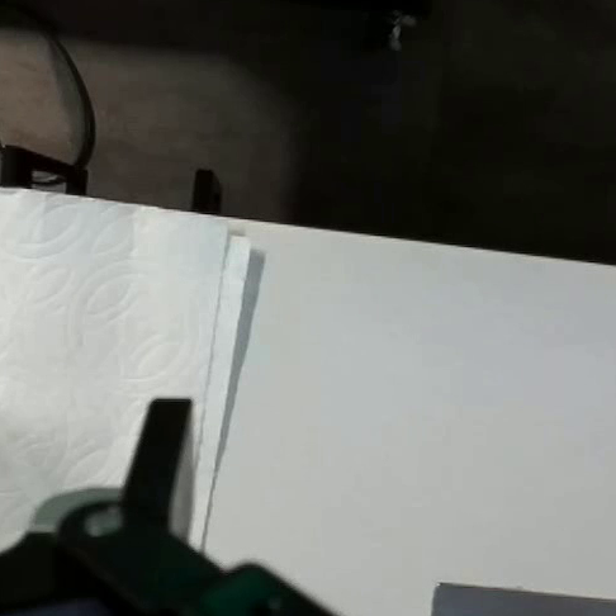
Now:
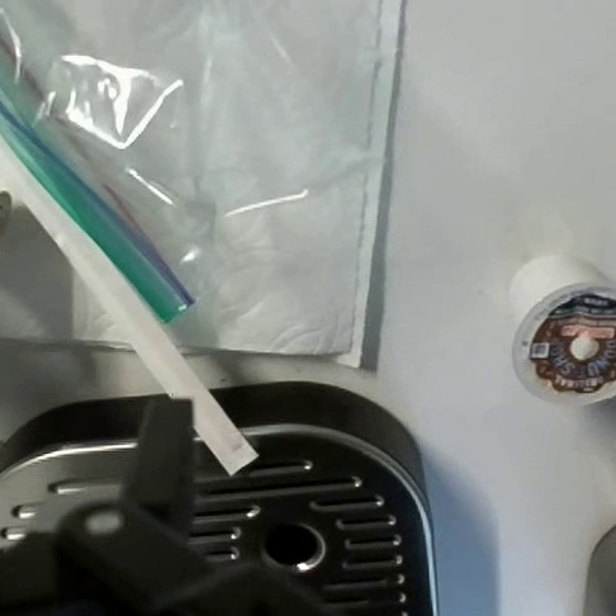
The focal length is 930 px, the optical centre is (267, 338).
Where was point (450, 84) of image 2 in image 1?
hidden
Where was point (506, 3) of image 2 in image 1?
[281, 541]
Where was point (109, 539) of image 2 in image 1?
on the gripper
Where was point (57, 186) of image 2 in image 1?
out of view
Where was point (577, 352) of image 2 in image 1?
out of view
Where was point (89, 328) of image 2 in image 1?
out of view
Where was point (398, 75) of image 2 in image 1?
hidden
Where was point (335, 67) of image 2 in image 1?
hidden
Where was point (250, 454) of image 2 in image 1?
out of view
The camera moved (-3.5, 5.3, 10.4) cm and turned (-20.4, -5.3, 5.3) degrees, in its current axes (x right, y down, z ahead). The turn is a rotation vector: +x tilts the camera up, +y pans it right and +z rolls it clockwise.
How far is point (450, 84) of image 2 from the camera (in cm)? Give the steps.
Same point in image 1: hidden, so can't triangulate
Depth: about 33.6 cm
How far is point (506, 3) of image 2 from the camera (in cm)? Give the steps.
Same point in image 1: (281, 541)
Lens distortion: small
Without the rotation = (281, 541) rotated by (20.4, 5.3, -5.3) degrees = (371, 200)
Parallax in y = 200 - 3 = 197 px
Pixels from centre = 200 - 338 = -138 px
Depth = (focal length * move down - pixels from centre * move ahead) / parallax = (930 * 5.3 - (-138) * 10.4) / 197 = (4929 - (-1435.2)) / 197 = 6364.2 / 197 = 32.3 cm
